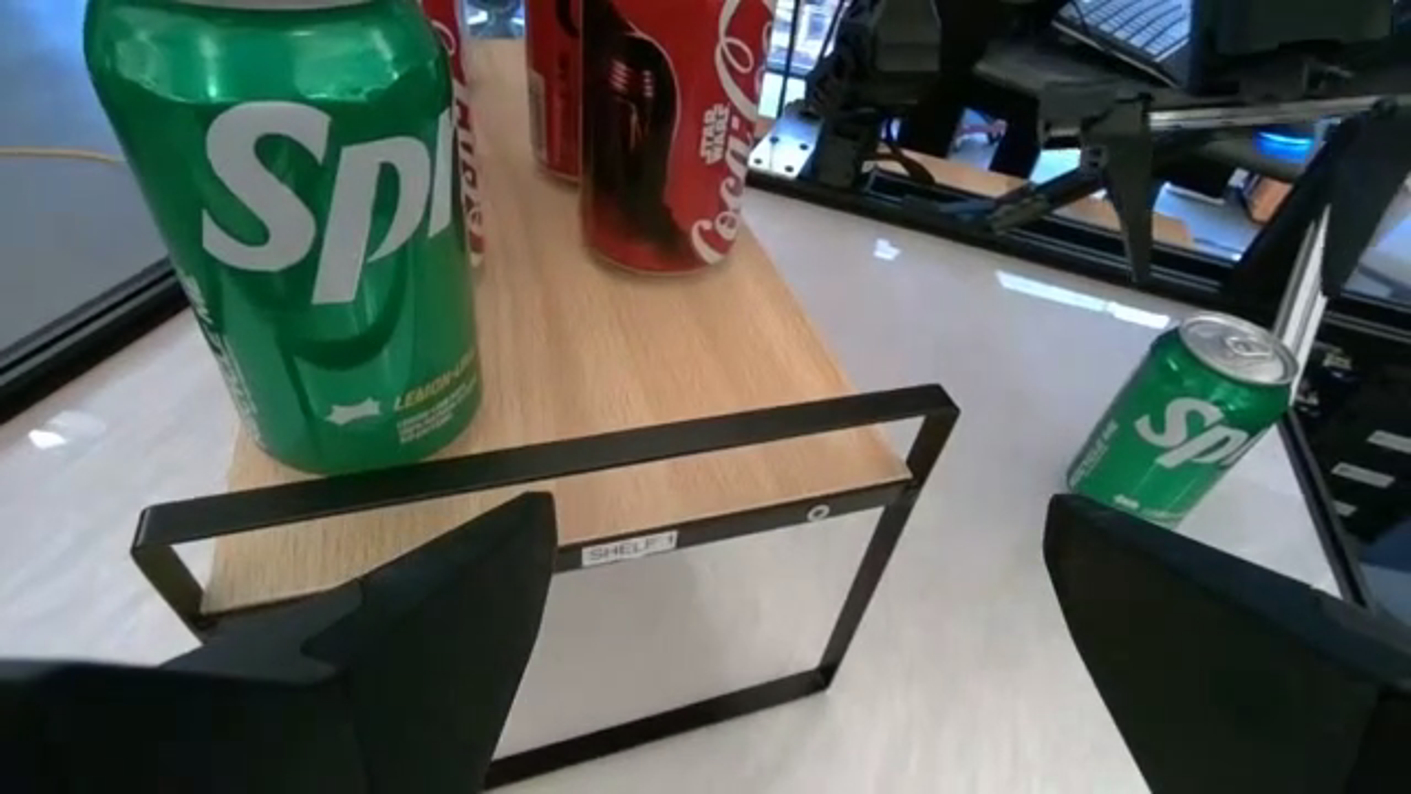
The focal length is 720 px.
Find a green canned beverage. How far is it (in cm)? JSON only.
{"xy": [276, 98], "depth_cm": 12.6}
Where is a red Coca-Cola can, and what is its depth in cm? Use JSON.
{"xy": [673, 54], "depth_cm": 22.0}
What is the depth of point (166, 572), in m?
0.152
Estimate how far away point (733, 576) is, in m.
0.361
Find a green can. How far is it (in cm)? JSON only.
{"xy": [1202, 398], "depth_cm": 34.1}
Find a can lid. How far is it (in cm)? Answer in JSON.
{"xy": [1237, 349], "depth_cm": 34.3}
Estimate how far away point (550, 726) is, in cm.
29.8
